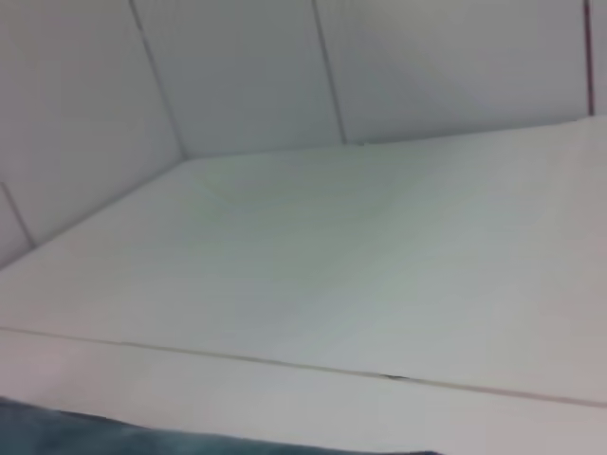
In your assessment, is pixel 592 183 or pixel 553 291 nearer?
pixel 553 291

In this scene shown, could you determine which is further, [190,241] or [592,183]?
[190,241]

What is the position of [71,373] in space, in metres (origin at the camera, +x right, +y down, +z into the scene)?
(-0.232, 0.140, 0.565)

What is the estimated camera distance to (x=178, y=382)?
0.502 m

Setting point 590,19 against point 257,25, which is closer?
point 590,19

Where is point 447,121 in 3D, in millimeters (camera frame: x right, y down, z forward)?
(222, -174, 933)

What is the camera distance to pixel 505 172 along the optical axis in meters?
0.743

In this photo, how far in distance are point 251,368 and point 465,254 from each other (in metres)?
0.241

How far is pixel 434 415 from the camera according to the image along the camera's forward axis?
386 mm

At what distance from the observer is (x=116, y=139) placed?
3.572 feet

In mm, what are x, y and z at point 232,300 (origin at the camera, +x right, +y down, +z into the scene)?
(-83, 76, 618)

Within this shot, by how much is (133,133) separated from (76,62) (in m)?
0.164

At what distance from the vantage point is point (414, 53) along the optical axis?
90.0 centimetres

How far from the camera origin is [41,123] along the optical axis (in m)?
0.965

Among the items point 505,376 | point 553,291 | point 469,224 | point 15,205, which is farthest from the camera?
point 15,205

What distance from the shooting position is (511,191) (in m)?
0.687

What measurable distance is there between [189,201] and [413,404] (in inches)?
26.41

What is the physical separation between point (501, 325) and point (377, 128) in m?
0.590

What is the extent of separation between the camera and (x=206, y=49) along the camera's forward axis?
1.072 metres

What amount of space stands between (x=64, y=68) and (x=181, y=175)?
0.281 metres

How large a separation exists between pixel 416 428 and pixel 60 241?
0.778 metres

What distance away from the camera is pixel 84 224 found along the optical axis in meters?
1.022

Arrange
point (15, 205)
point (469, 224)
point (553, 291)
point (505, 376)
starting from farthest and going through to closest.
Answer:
point (15, 205)
point (469, 224)
point (553, 291)
point (505, 376)
